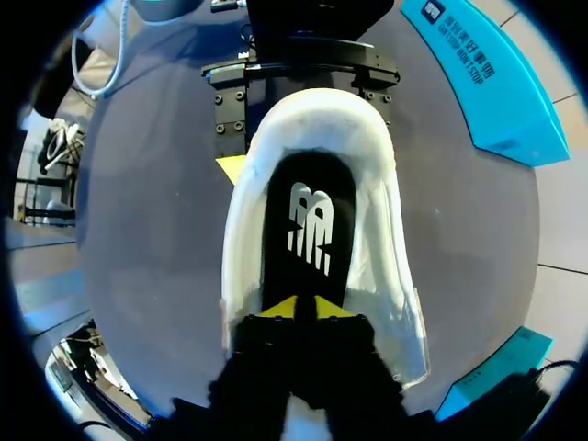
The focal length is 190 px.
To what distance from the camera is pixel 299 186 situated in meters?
0.12

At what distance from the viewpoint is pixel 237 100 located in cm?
9.5

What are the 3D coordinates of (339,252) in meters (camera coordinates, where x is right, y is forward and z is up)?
(0.021, 0.125, -0.017)

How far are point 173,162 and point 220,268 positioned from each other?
11.9cm

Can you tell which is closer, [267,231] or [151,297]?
[267,231]

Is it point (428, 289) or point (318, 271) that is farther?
point (428, 289)

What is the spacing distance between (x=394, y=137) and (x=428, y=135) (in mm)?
50

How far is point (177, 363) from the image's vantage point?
0.519ft

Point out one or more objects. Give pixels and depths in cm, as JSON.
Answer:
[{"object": "black foam insole", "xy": [308, 231], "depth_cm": 12.4}]

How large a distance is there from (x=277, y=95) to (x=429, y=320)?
0.30 meters

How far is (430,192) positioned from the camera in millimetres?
172

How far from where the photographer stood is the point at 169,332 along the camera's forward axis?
15.8 cm

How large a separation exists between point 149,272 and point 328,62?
251 mm

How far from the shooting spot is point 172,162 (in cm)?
15.6

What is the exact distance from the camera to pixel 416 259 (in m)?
0.17

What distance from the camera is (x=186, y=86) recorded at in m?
0.15

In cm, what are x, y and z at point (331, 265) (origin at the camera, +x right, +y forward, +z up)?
(1.6, 12.6, -2.6)
